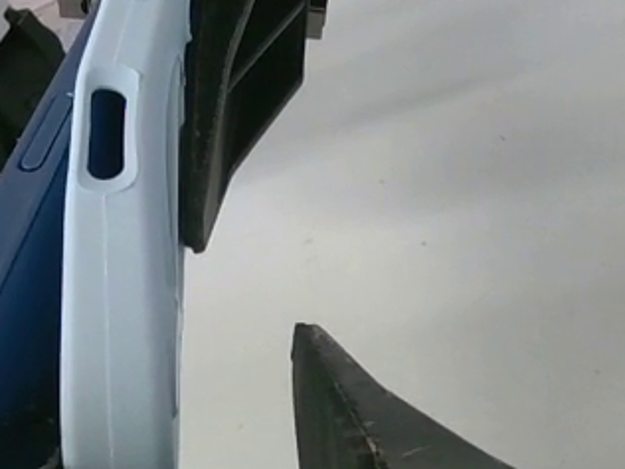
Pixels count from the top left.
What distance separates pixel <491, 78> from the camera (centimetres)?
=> 48.7
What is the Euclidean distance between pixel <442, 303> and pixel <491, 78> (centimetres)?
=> 16.0
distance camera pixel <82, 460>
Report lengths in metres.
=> 0.080
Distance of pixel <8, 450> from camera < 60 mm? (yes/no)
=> no
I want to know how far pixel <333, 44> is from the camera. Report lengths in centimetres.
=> 57.3
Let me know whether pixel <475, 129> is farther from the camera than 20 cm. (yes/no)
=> yes
